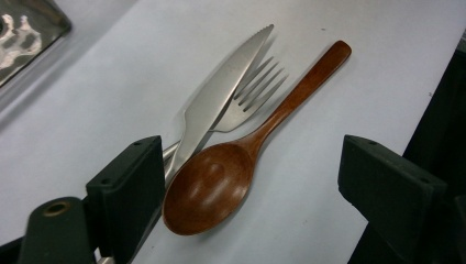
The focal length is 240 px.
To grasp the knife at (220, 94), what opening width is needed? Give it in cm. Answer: 2.1 cm
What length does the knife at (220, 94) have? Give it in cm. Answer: 11.0 cm
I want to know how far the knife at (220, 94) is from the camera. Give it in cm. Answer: 16.8 cm
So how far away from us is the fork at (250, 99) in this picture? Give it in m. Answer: 0.174 m
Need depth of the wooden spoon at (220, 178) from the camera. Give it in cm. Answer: 15.1 cm
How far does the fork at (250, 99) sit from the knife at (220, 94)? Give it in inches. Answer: 0.9 in
